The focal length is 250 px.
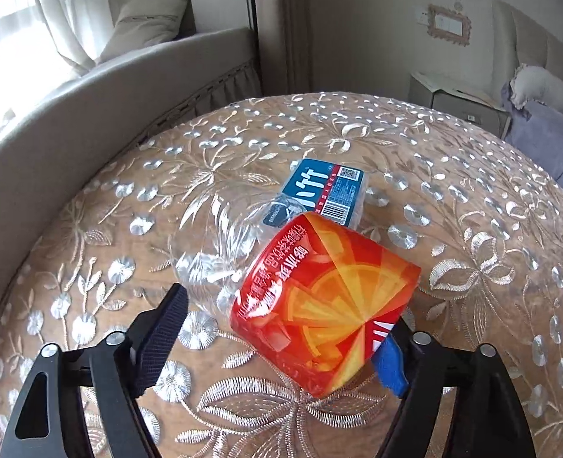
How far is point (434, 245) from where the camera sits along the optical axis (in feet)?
0.536

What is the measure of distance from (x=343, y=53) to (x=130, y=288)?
1.393 m

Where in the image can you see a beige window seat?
(60, 113)

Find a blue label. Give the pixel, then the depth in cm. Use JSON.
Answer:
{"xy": [323, 190], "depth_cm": 16.1}

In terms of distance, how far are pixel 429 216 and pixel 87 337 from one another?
270mm

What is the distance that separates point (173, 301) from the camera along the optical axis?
9.4 cm

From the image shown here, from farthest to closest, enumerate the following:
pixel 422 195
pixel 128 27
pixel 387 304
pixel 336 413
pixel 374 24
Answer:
pixel 374 24, pixel 128 27, pixel 422 195, pixel 336 413, pixel 387 304

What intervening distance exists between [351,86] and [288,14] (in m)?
0.643

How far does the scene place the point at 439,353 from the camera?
65 mm

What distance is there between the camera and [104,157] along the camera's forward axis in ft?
0.928

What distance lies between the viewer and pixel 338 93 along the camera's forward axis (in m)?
0.379

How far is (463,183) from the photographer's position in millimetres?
213

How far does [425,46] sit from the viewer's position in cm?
91.5

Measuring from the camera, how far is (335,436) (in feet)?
0.294

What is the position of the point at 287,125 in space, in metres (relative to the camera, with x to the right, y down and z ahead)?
(0.008, -0.127, 0.296)

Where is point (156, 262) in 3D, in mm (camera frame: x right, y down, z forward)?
(-88, 24, 164)

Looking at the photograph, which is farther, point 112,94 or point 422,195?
point 112,94

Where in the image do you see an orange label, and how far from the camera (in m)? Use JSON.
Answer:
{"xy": [323, 299], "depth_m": 0.082}

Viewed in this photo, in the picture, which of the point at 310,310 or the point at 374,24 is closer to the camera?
the point at 310,310

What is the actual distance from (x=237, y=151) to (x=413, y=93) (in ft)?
4.118
